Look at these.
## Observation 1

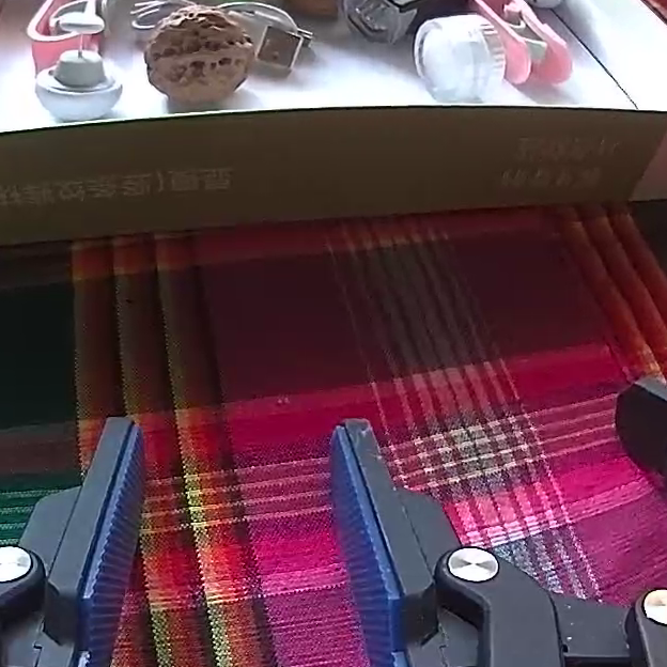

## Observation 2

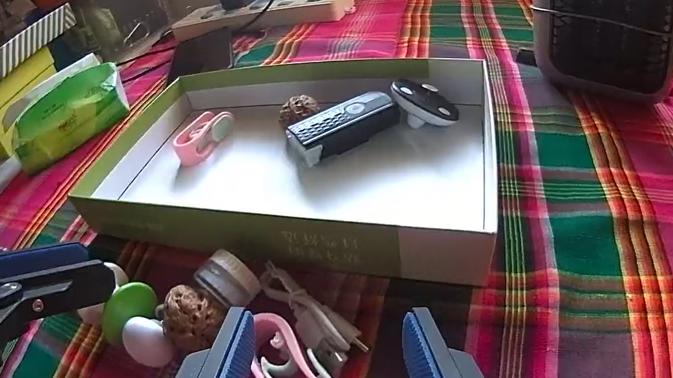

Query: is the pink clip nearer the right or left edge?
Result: left
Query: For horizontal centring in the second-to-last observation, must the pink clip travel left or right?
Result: left
